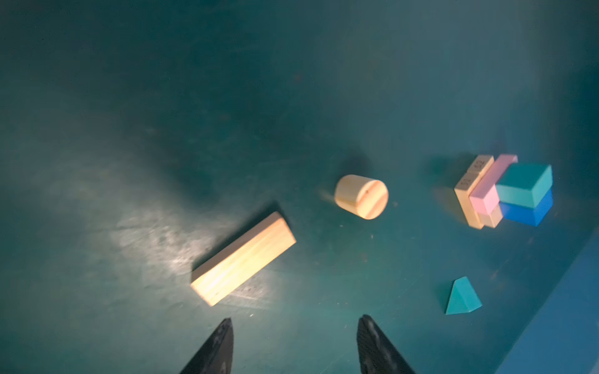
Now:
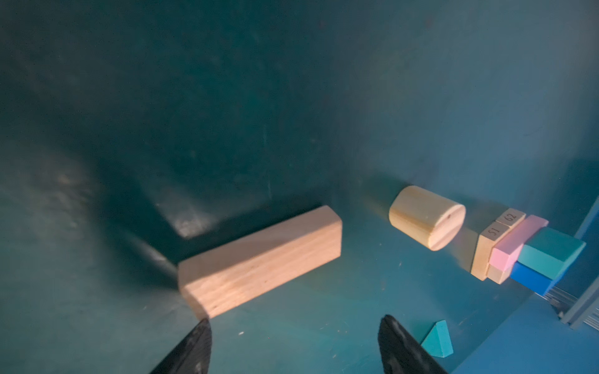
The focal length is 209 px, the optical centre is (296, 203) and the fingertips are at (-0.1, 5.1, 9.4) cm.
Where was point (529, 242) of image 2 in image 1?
[500, 181]
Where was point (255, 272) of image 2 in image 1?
[234, 266]
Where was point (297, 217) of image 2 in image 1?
[255, 224]
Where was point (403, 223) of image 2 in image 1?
[344, 204]
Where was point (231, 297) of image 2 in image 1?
[225, 286]
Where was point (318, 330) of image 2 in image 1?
[319, 304]
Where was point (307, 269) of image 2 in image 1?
[272, 256]
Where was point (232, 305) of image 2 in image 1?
[228, 291]
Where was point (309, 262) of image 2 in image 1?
[272, 250]
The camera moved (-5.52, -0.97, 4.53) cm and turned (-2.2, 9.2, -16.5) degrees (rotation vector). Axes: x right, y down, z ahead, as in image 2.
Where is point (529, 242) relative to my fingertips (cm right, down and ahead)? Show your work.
Match in image 1: (500, 181)
Lens distortion: small
With the camera's turn undone = (500, 181) rotated by (2.2, -9.2, 16.5) degrees = (442, 223)
Disparity in x = 442 − 529 = -87 px
Pixels from centre = 442 − 296 = 146 px
Depth = (focal length × move right − pixels from centre × move ahead) / disparity = (209 × (-5.52) − 146 × 4.53) / (-87) = (-1153.68 − 661.38) / (-87) = -1815.06 / (-87) = 20.9 cm
Right of the camera ≈ 23.3 cm
Down from the camera ≈ 3.4 cm
From the fingertips = (right, down, depth) − fingertips = (23.3, 3.4, 20.9) − (-0.1, 5.1, 9.4) = (23.4, -1.7, 11.5) cm
Between the fingers? no
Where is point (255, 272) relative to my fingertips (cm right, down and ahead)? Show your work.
Match in image 1: (234, 266)
Lens distortion: small
With the camera's turn undone = (234, 266) rotated by (2.2, -9.2, 16.5) degrees = (181, 235)
Disparity in x = 181 − 255 = -74 px
Pixels from centre = 181 − 296 = -115 px
Depth = (focal length × move right − pixels from centre × move ahead) / disparity = (209 × (-5.52) − (-115) × 4.53) / (-74) = (-1153.68 − (-520.95)) / (-74) = -632.73 / (-74) = 8.6 cm
Right of the camera ≈ -1.7 cm
Down from the camera ≈ 2.6 cm
From the fingertips = (right, down, depth) − fingertips = (-1.7, 2.6, 8.6) − (-0.1, 5.1, 9.4) = (-1.6, -2.5, -0.8) cm
Between the fingers? no
